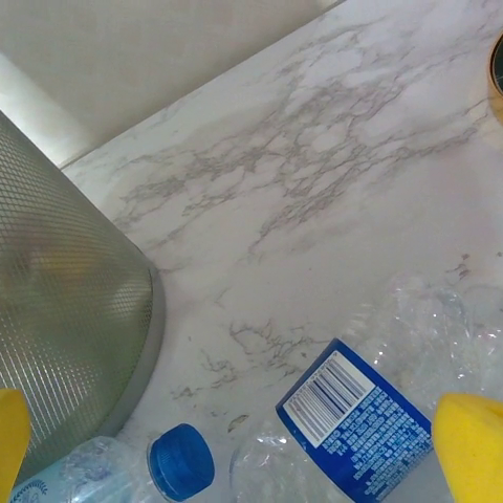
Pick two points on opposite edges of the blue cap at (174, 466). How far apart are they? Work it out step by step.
Actual size ≈ 3.2 cm
Edges: (153, 479), (209, 446)
Apparent size = √((209 − 153)² + (479 − 446)²) = 65 px
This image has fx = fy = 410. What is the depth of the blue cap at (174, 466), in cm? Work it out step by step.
Depth = focal length × actual size / apparent size = 410 × 3.2 / 65 = 20.2 cm
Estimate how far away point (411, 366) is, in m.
0.16
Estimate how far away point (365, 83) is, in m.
0.34
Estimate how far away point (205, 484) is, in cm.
19.8
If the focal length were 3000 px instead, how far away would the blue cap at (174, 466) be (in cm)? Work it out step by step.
Depth = focal length × actual size / apparent size = 3000 × 3.2 / 65 = 147.7 cm
